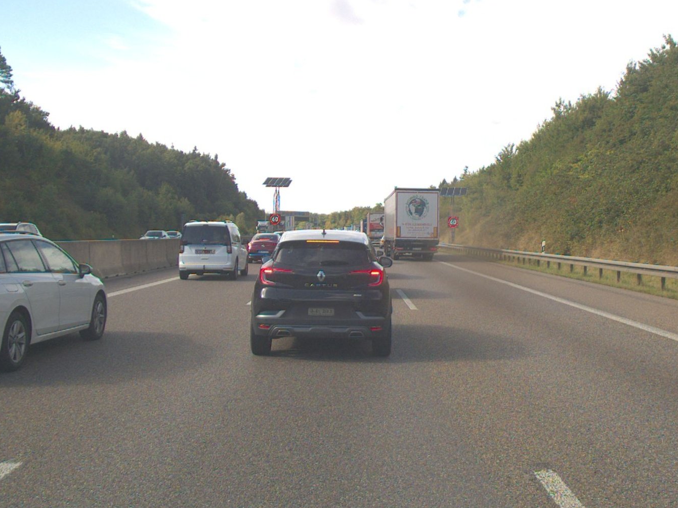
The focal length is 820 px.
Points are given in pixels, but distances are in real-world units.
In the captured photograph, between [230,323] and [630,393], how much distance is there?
7.72 meters

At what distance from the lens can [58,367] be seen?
9444mm

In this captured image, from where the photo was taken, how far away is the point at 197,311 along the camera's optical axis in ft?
52.5

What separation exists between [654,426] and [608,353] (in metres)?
4.29

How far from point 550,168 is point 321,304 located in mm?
63832

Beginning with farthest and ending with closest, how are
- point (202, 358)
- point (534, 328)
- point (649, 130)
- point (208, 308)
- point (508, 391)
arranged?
point (649, 130), point (208, 308), point (534, 328), point (202, 358), point (508, 391)

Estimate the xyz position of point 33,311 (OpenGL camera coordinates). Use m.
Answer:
(-3.44, -0.61, -9.45)

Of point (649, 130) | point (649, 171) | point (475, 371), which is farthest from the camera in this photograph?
point (649, 130)

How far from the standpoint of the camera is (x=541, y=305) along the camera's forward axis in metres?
18.0

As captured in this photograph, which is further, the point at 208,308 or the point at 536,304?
the point at 536,304

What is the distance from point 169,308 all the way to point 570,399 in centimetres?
1063

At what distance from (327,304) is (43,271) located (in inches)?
133

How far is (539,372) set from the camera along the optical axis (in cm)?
917

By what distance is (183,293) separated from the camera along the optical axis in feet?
66.5

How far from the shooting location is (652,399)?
25.1ft

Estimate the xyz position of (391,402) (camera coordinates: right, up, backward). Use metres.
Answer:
(0.49, -1.31, -7.60)

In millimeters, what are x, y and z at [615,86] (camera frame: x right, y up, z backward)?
(24751, 14362, -71766)

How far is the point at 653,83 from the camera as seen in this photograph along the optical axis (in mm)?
62728

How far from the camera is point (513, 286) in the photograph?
79.7 ft

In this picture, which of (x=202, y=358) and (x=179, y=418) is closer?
(x=179, y=418)

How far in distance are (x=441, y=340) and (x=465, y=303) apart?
649 cm

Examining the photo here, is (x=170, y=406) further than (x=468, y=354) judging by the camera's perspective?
No

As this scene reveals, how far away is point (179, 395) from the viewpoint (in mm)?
7858
